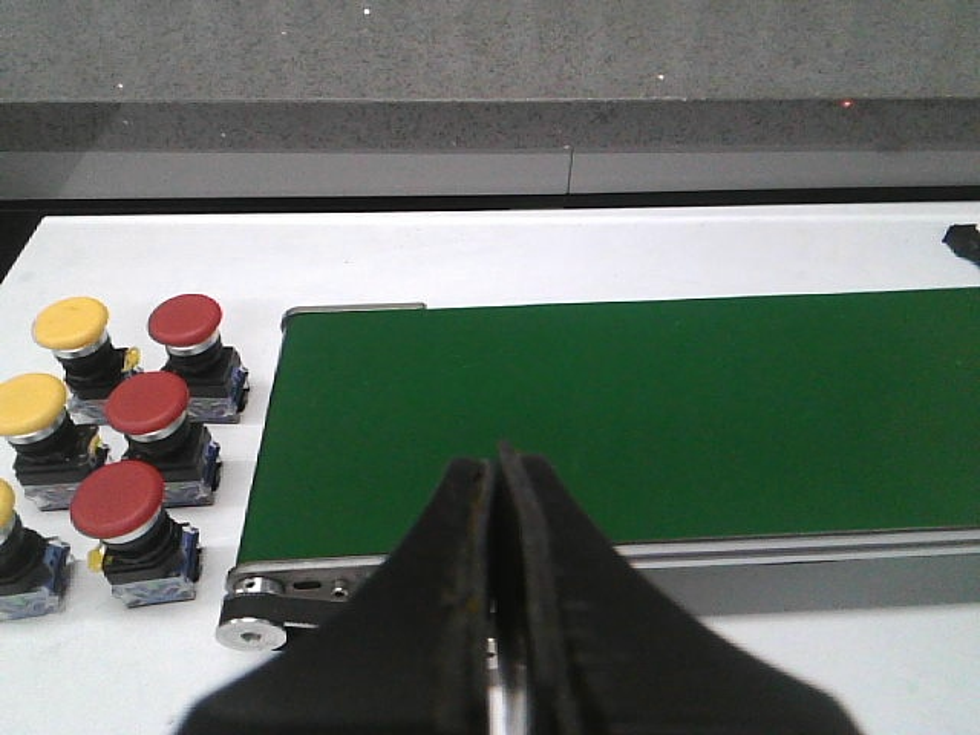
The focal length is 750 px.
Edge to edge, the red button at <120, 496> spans 3.8 centimeters.
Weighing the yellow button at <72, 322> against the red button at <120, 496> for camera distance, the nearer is the red button.
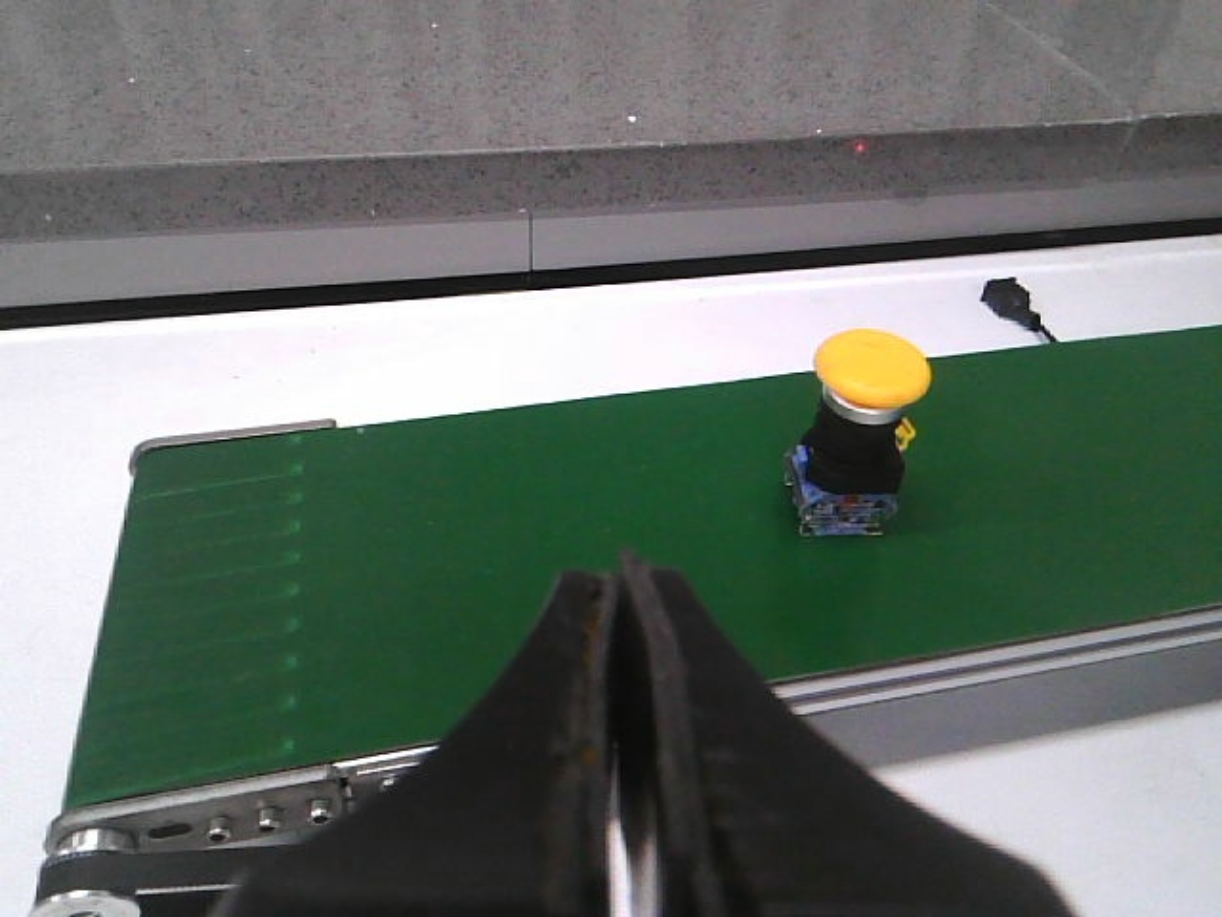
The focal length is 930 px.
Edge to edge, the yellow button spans 3.6 centimeters.
